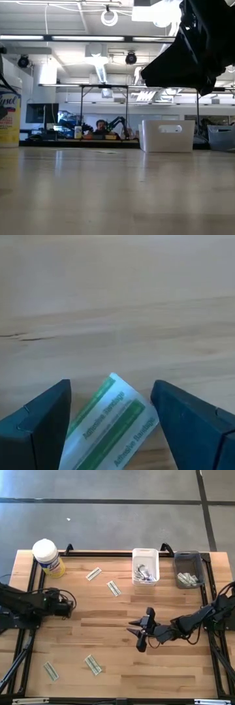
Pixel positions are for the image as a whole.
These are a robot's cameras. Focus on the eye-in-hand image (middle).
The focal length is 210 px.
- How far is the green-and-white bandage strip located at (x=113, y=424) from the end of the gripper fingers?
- Around 1.7cm to the green-and-white bandage strip located at (x=113, y=424).
